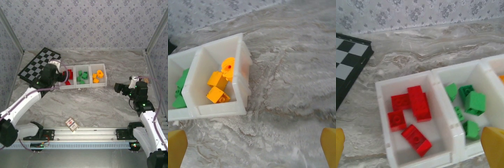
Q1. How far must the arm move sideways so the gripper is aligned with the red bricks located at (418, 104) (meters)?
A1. 0.015 m right.

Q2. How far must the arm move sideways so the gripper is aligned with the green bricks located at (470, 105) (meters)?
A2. 0.120 m right.

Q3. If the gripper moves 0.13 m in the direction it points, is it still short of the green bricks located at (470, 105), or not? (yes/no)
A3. Yes.

